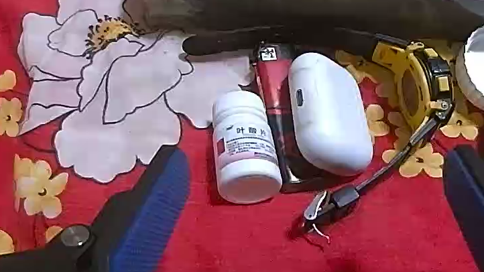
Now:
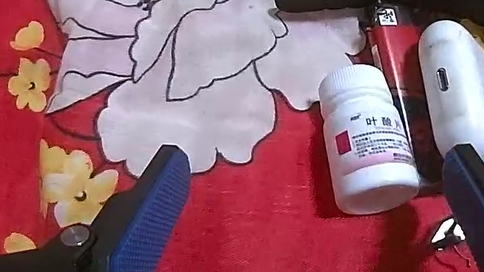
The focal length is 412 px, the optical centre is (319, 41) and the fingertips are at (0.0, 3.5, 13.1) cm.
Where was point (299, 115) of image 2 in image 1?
[200, 132]
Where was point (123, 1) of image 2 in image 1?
[71, 52]
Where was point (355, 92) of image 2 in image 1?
[233, 110]
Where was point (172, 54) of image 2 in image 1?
[106, 90]
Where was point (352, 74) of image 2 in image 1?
[232, 97]
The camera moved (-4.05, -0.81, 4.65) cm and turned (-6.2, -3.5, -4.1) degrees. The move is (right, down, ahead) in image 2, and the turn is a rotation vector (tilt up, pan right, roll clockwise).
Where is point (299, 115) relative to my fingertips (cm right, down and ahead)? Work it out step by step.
Match in image 1: (200, 132)
Lens distortion: too large to triangulate
Depth by eye ≈ 14.6 cm
Right of the camera = (x - centre x) · depth / focal length = (299 - 319) · 14.6 / 412 = -0.7 cm
Down from the camera = (y - centre y) · depth / focal length = (115 - 41) · 14.6 / 412 = 2.6 cm
Offset = (right, down, depth) - fingertips = (-0.7, 2.6, 14.6) - (0.0, 3.5, 13.1) = (-0.7, -0.9, 1.5) cm
If I closed now, would that point be between the fingertips? no
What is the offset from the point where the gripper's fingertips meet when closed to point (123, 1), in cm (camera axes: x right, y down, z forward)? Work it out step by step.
Match in image 1: (71, 52)
Lens distortion: too large to triangulate
Depth by eye ≈ 15.0 cm
Right of the camera ≈ -7.8 cm
Down from the camera ≈ -1.6 cm
Offset = (right, down, depth) - fingertips = (-7.8, -1.6, 15.0) - (0.0, 3.5, 13.1) = (-7.8, -5.1, 1.9) cm
If I closed now, would that point be between the fingertips? no
